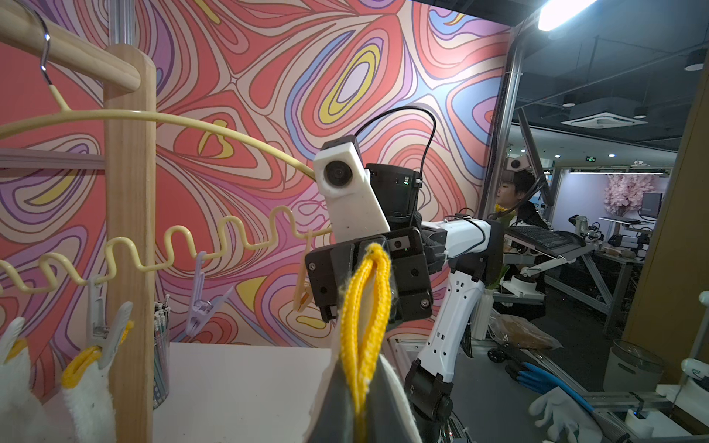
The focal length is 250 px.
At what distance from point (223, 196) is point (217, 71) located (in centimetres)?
30.2

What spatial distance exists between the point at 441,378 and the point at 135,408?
19.46 inches

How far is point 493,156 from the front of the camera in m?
0.739

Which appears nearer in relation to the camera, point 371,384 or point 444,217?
point 371,384

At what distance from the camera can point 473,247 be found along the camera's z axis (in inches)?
18.19

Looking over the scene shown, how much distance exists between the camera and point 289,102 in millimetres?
663

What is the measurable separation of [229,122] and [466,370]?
92.7 centimetres

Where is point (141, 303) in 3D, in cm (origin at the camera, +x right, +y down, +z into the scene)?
(-28.1, 10.6, 32.4)

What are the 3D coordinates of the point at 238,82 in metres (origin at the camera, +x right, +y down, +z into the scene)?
(-0.306, -0.329, 0.644)

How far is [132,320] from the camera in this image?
322 millimetres

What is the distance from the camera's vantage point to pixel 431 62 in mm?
695

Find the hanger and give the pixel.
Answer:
(96, 113)

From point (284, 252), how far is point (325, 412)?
27.44 inches

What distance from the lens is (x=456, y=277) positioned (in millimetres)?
529

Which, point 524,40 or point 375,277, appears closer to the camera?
point 375,277

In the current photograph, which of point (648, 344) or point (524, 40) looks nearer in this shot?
point (524, 40)

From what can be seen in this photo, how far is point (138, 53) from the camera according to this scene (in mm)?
265

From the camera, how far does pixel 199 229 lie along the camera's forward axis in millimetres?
694
